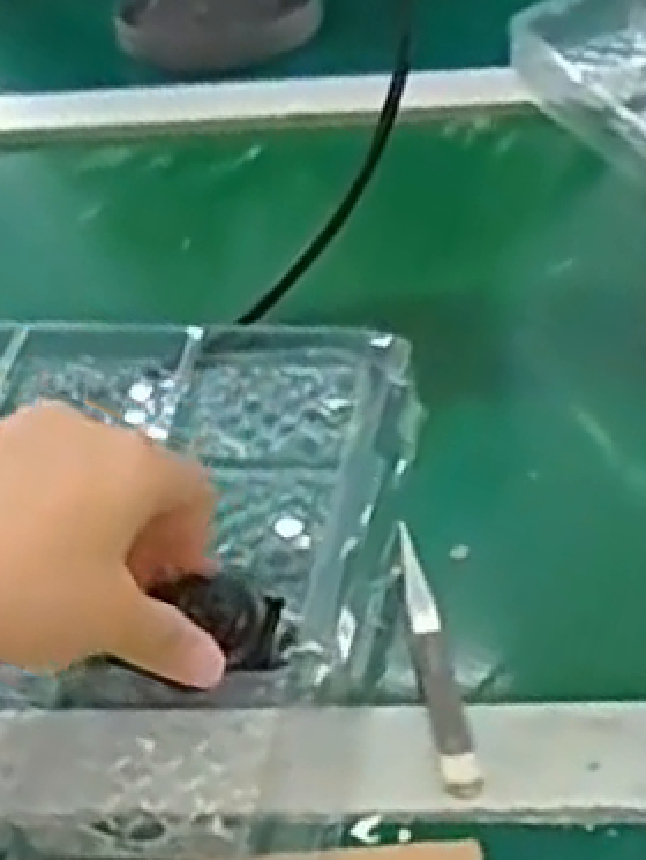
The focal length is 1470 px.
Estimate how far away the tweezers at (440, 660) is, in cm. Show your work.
Opposite edges: (398, 523), (469, 798)
Actual size across the line of sight ≈ 8.6 cm
Size in the image = √((469 − 398)² + (798 − 523)²) = 284 px
Distance from the camera = focal length × actual size ÷ size in the image = 1470 × 8.6 ÷ 284 = 44.5 cm
